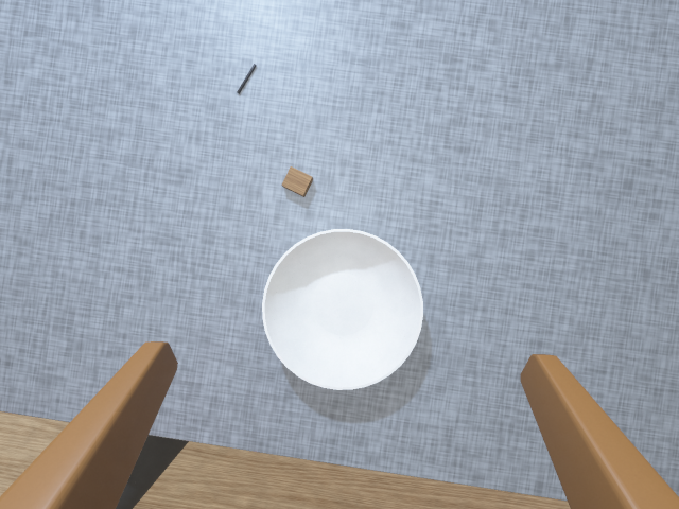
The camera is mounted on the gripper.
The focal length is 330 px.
| distance from point [186, 204] to point [279, 327] (centimetres) | 19.7 |
| distance from point [646, 216] to the block at [297, 181] (centimetres) | 43.5 |
| distance from the bowl at [343, 309] to point [572, 102] (centimetres) | 38.5 |
| distance from point [502, 109] to point [177, 133] (centimetres) | 41.1 |
| the bowl at [343, 309] distance from lens (centimetres) | 41.5 |
| range to point [186, 204] (centimetres) | 42.3 |
